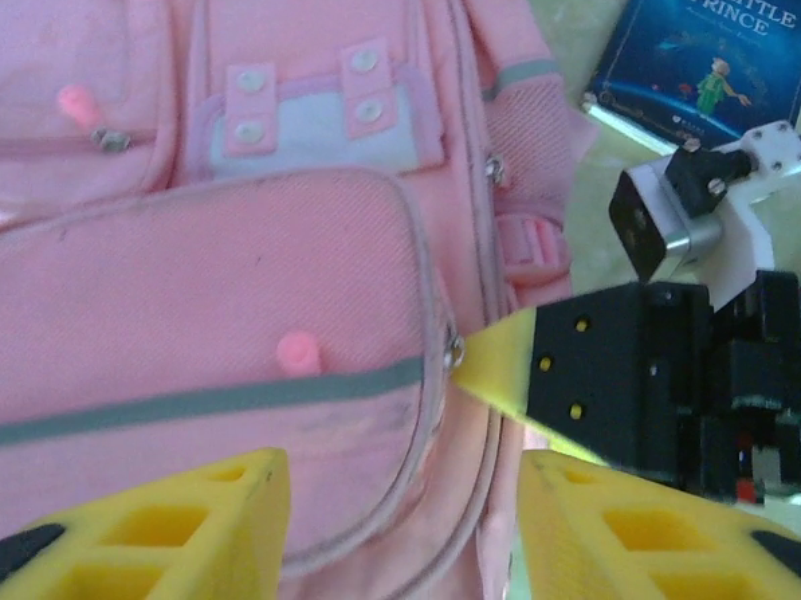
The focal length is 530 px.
[request] Would lifting the blue book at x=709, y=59 straight up in the picture leave it on the right side of the image?
[reply] yes
[request] Panning which way, left or right, would be a mistake if you want the blue book centred in the shot?
[reply] left
[request] If one arm comes in from the left edge of the photo and another from the right, which arm is nearer to the large soft pink fabric backpack at x=226, y=308, left or right?
[reply] left
